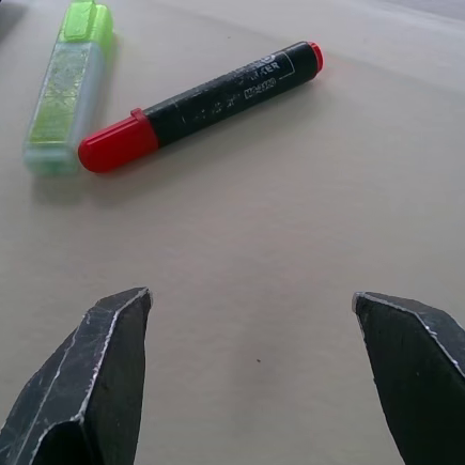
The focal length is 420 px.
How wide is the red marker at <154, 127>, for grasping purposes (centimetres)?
1.8 centimetres
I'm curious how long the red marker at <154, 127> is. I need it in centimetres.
13.2 centimetres
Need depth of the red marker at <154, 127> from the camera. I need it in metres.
0.194 metres
